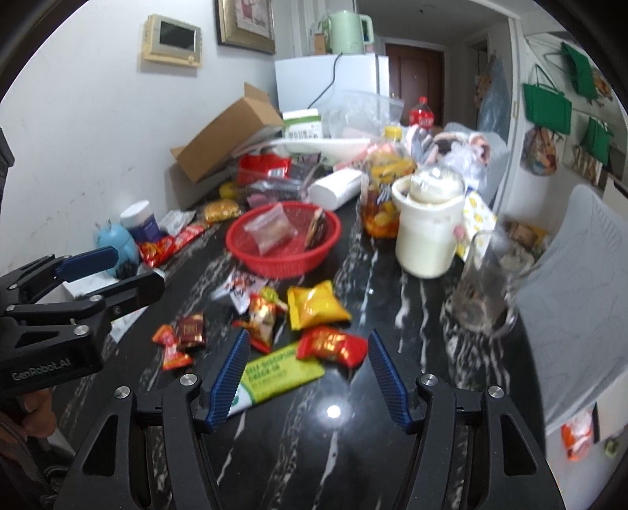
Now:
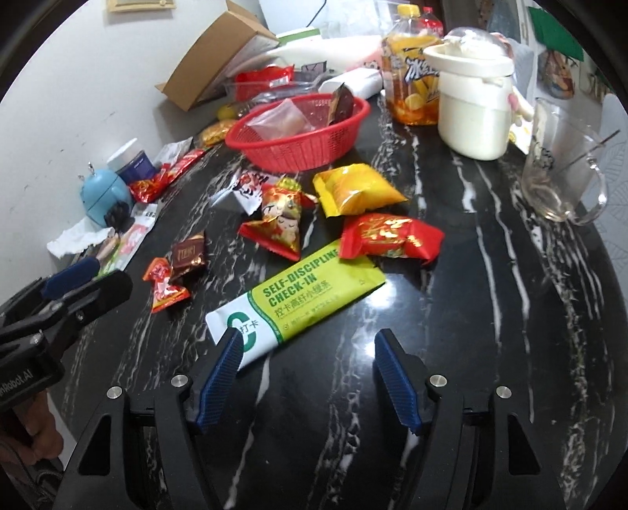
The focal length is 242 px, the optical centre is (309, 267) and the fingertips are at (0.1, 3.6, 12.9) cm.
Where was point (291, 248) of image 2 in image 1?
[265, 344]
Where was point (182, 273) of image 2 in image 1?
[186, 345]
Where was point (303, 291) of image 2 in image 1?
[270, 374]
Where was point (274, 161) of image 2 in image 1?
[260, 266]
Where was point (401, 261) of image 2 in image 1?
[336, 363]
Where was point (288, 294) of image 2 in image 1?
[261, 375]
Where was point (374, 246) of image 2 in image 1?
[319, 352]
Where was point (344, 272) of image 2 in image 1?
[298, 366]
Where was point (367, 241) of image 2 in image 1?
[315, 348]
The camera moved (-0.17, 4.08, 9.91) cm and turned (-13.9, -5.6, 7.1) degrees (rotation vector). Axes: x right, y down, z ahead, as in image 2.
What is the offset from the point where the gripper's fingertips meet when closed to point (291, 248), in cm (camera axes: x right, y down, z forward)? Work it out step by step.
In image 1: (265, 344)
Lens distortion: too large to triangulate
Estimated depth ≈ 19.0 cm
Right of the camera = (x − centre x) × depth ÷ focal length = (291 − 309) × 19.0 ÷ 242 = -1.4 cm
Down from the camera = (y − centre y) × depth ÷ focal length = (248 − 267) × 19.0 ÷ 242 = -1.5 cm
From the fingertips = (right, down, depth) − fingertips = (-1.4, -1.5, 19.0) − (0.1, 3.6, 12.9) = (-1.5, -5.1, 6.1) cm
Between the fingers? no
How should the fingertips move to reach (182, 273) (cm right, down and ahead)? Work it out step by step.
In image 1: (186, 345)
Lens distortion: too large to triangulate
Estimated depth ≈ 20.2 cm
Right of the camera ≈ -11.7 cm
Down from the camera ≈ 0.5 cm
From the fingertips = (right, down, depth) − fingertips = (-11.7, 0.5, 20.2) − (0.1, 3.6, 12.9) = (-11.8, -3.1, 7.3) cm
Between the fingers? no
